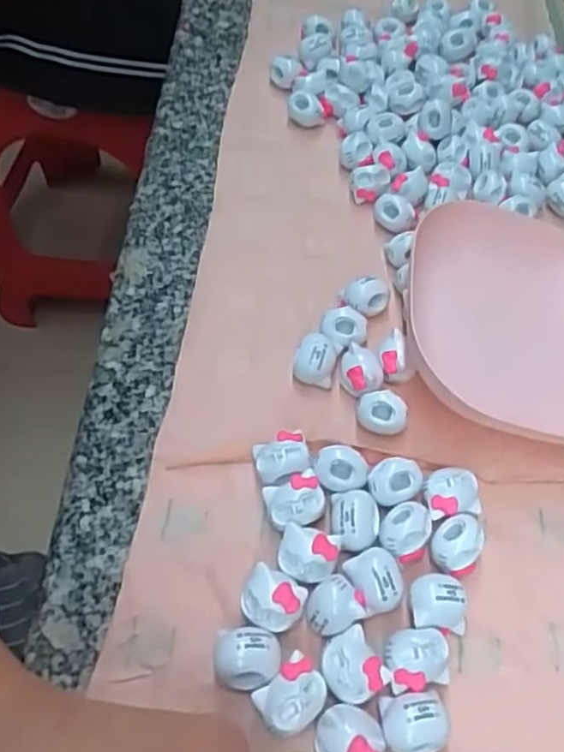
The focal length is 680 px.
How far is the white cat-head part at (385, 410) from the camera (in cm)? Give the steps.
Endpoints: (356, 412), (407, 412)
Real size ≈ 2.5 cm
Size in pixels = 407 − 356 = 51 px
Distance = focal length × real size / size in pixels = 680 × 2.5 / 51 = 33.3 cm
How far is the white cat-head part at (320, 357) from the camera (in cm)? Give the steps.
Endpoints: (322, 333), (307, 385)
Real size ≈ 2.8 cm
Size in pixels = √((322 − 307)² + (385 − 333)²) = 54 px
Distance = focal length × real size / size in pixels = 680 × 2.8 / 54 = 35.3 cm
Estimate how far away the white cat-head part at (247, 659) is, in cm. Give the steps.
Endpoints: (213, 659), (281, 659)
Real size ≈ 2.7 cm
Size in pixels = 281 − 213 = 68 px
Distance = focal length × real size / size in pixels = 680 × 2.7 / 68 = 27.0 cm
